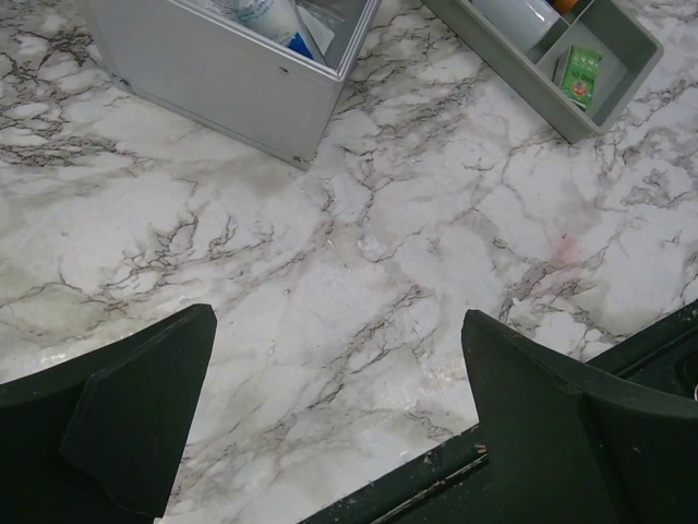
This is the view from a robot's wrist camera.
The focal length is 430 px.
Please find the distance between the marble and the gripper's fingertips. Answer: 24.2 cm.
